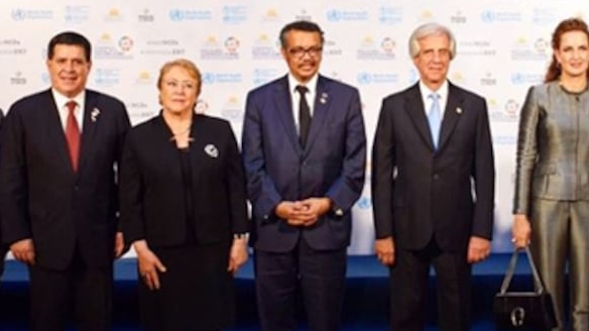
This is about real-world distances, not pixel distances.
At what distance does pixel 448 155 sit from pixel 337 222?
54 cm

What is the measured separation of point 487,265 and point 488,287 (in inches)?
16.4

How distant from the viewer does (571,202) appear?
4469 mm

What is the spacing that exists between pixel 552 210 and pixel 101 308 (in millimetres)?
1917

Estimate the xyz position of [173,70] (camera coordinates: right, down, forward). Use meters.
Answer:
(-0.48, -0.38, 4.35)

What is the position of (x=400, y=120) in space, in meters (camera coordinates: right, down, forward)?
(0.45, -0.19, 4.47)

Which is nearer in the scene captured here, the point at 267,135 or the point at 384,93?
the point at 267,135

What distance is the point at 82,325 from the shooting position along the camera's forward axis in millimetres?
4425

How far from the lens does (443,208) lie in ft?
14.5

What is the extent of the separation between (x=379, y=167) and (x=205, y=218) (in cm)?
76

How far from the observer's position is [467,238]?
4495 millimetres

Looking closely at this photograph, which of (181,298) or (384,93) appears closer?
(181,298)

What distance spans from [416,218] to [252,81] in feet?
7.82

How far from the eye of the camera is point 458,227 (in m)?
4.45

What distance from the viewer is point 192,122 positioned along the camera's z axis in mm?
4419

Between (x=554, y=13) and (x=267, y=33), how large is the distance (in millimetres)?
1772

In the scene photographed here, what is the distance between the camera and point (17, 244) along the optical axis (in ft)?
14.4

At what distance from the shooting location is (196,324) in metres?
4.36

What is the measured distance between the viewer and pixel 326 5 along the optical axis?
21.4ft

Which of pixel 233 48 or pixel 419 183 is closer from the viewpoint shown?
pixel 419 183

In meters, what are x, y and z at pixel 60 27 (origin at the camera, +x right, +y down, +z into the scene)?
(-1.41, -0.83, 6.58)
